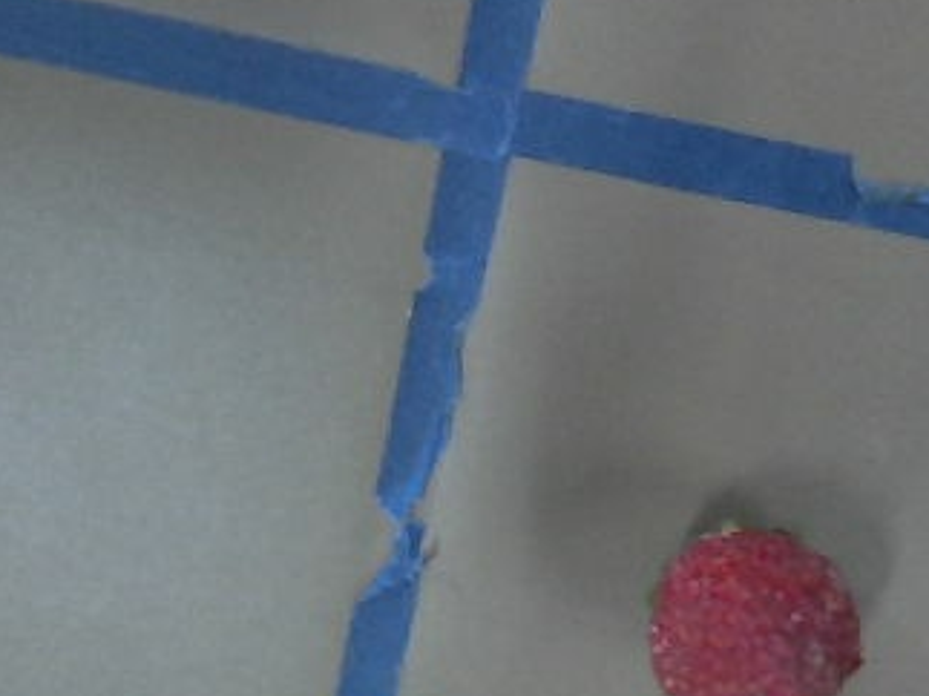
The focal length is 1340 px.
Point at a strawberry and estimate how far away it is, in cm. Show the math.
Location: (757, 645)
Edges: (672, 568), (832, 695)
Apparent span = sqrt((832 - 672)^2 + (695 - 568)^2) = 204 px
Physical span: about 2.8 cm
Distance = focal length * physical span / apparent span = 1340 * 2.8 / 204 = 18.4 cm
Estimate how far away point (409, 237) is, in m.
0.20
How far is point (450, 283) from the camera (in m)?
0.20
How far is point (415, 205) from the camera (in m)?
0.19
